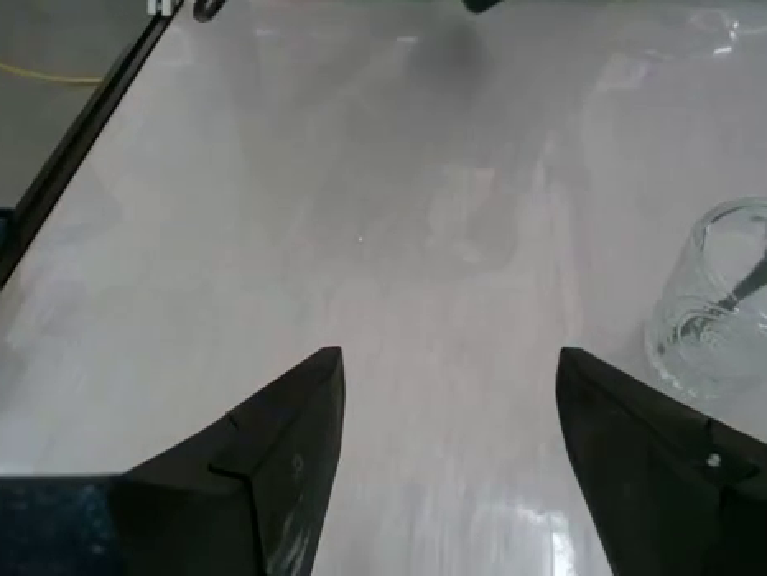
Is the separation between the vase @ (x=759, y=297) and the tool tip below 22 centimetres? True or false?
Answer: true
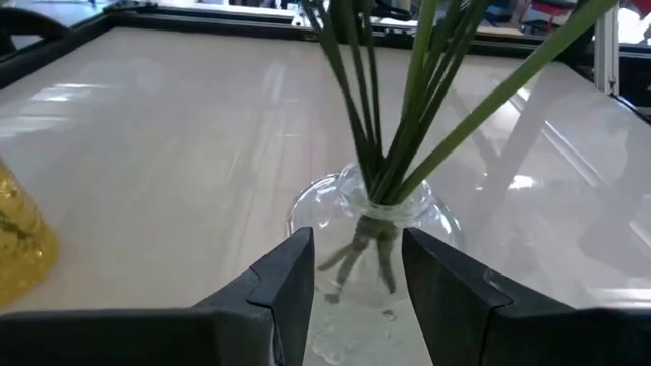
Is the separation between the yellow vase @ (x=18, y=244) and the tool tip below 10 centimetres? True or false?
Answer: false
